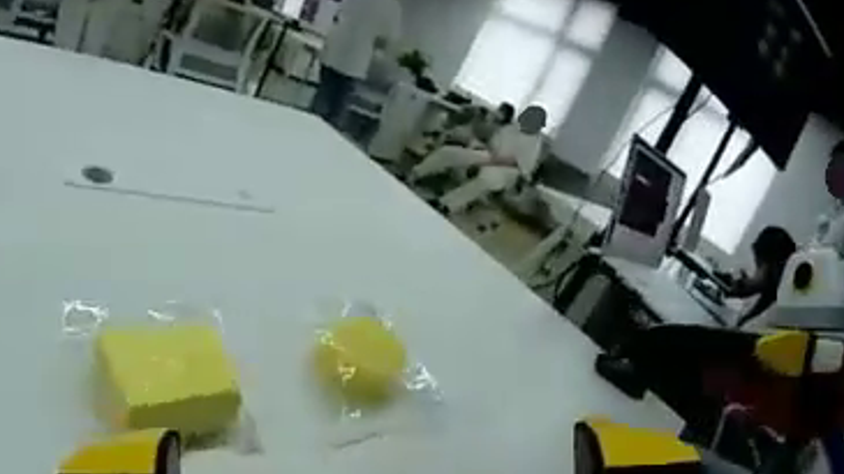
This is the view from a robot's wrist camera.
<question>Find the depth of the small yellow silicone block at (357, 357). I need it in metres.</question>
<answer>The small yellow silicone block at (357, 357) is at a depth of 0.395 m.</answer>
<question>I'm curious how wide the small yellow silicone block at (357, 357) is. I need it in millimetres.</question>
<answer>The span of the small yellow silicone block at (357, 357) from edge to edge is 79 mm.</answer>
